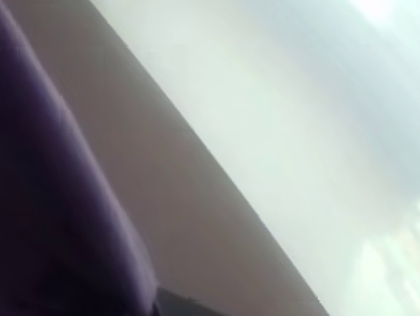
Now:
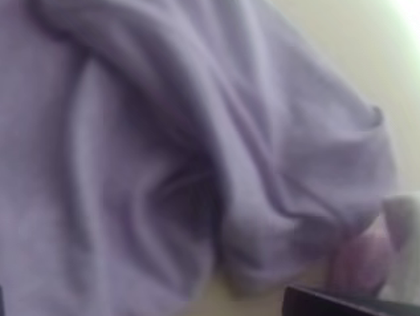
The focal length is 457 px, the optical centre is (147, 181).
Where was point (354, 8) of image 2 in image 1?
[229, 238]
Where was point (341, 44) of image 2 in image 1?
[214, 265]
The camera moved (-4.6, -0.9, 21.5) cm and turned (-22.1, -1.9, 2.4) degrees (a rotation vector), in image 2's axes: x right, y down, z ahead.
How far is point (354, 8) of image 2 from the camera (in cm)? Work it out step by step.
Match in image 1: (229, 238)
Lens distortion: too large to triangulate
Depth by eye ≈ 31.4 cm
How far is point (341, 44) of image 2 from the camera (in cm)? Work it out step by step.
Match in image 1: (214, 265)
Lens distortion: too large to triangulate
Depth by eye ≈ 30.1 cm
